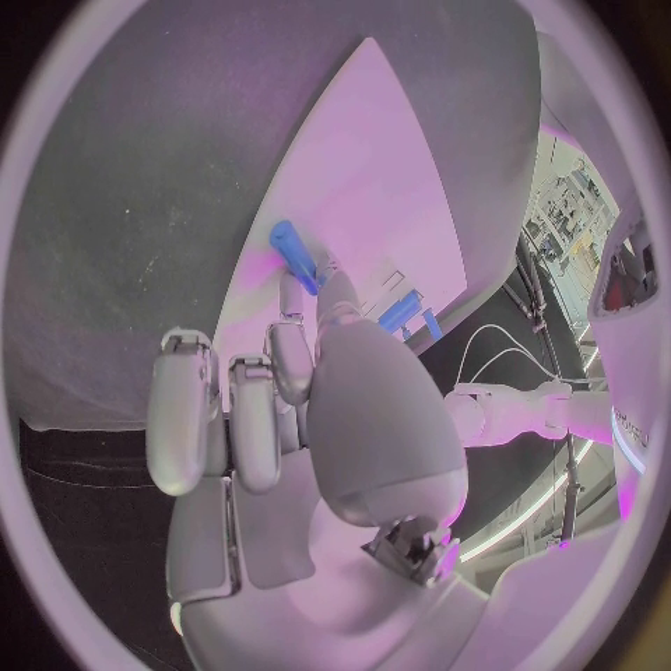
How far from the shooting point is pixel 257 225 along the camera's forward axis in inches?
3.66

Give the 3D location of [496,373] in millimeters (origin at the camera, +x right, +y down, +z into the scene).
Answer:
(654, 123, 556)

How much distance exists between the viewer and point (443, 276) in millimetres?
238

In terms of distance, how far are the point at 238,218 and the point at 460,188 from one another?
17.7 centimetres

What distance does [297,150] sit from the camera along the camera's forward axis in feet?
0.233

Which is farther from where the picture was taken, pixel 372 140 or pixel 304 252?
pixel 304 252

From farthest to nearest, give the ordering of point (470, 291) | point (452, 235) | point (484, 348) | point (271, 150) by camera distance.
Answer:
point (484, 348), point (470, 291), point (452, 235), point (271, 150)

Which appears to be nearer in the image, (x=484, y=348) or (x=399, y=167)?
(x=399, y=167)

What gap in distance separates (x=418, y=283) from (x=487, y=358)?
2.094ft

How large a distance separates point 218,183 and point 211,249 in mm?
33

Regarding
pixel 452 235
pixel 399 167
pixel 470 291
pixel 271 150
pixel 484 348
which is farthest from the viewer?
pixel 484 348

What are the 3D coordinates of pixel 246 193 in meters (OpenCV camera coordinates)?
(-0.041, -0.057, 0.080)

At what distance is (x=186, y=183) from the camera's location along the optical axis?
6.0cm

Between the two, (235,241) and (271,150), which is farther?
(235,241)

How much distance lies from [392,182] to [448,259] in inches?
6.09

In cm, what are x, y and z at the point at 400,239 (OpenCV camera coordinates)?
(6.1, -6.5, 14.6)

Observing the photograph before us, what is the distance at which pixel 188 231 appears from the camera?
0.077 meters

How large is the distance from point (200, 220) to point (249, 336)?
0.328ft

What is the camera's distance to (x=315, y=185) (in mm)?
88

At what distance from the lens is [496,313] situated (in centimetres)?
56.5

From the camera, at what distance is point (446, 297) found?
1.012ft

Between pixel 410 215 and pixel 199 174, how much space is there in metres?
0.140

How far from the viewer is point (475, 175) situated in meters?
0.117
